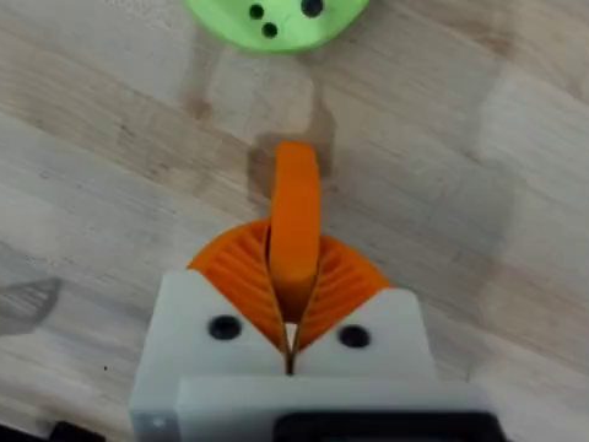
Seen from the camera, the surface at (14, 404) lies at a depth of 0.376 metres.
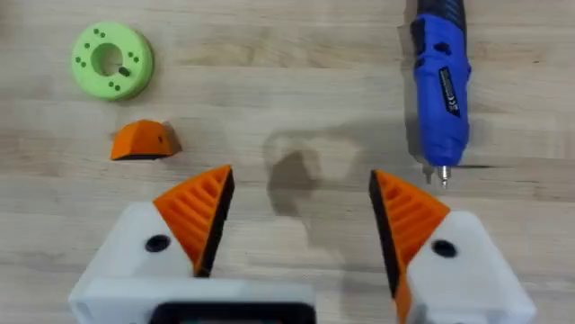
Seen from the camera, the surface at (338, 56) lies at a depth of 0.371 metres.
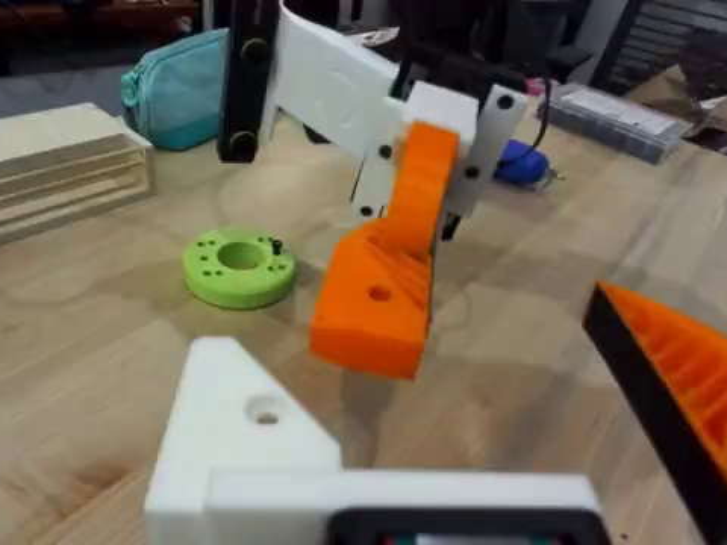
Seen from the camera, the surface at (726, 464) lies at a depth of 0.109 metres.
